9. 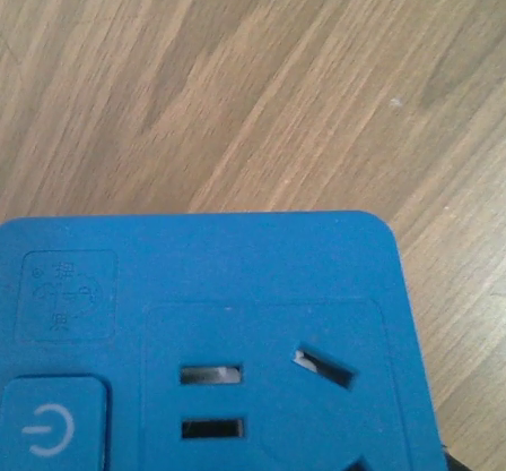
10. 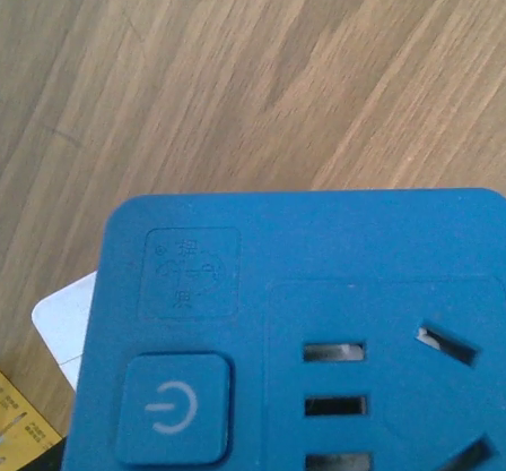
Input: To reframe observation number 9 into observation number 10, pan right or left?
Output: left
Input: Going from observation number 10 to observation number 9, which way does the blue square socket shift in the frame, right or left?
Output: left
